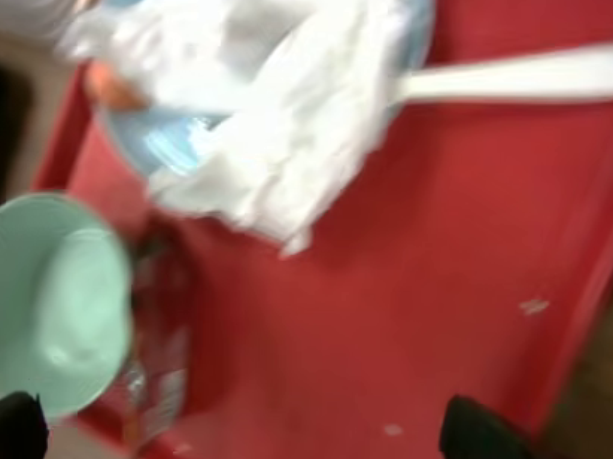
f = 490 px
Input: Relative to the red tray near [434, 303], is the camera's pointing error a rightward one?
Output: no
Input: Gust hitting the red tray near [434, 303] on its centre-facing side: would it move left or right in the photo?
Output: right
